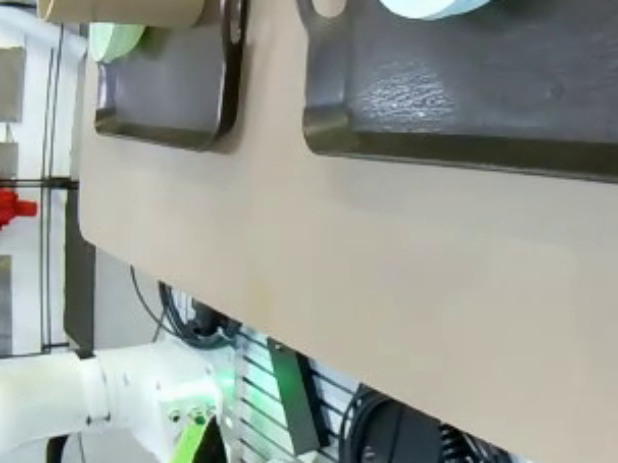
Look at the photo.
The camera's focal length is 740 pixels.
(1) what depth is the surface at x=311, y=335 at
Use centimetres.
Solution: 56.9 centimetres
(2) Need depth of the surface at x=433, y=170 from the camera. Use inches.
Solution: 17.7 inches
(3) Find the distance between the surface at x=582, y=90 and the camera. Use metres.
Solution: 0.352 metres
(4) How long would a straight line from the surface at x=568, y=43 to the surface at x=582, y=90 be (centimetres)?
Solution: 2.7 centimetres
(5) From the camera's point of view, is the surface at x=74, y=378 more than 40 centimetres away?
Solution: yes
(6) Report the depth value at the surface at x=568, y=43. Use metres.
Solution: 0.358 metres
